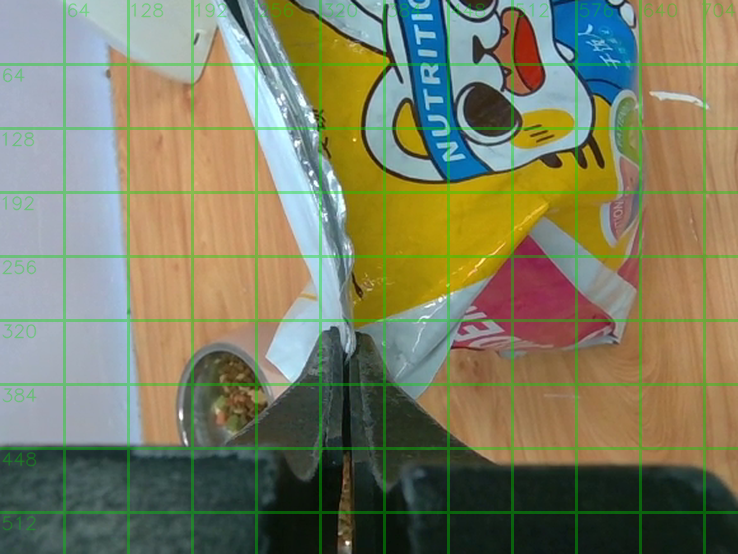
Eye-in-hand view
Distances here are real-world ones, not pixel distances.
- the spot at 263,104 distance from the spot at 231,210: 17.3 inches.
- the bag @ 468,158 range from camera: 7.3 inches.
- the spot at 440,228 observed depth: 7.0 inches.
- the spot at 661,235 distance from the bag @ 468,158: 8.0 inches.
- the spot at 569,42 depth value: 8.5 inches.
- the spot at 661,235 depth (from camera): 13.0 inches.
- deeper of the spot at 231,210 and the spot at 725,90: The spot at 231,210.
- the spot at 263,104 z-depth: 5.2 inches.
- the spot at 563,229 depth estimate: 8.5 inches.
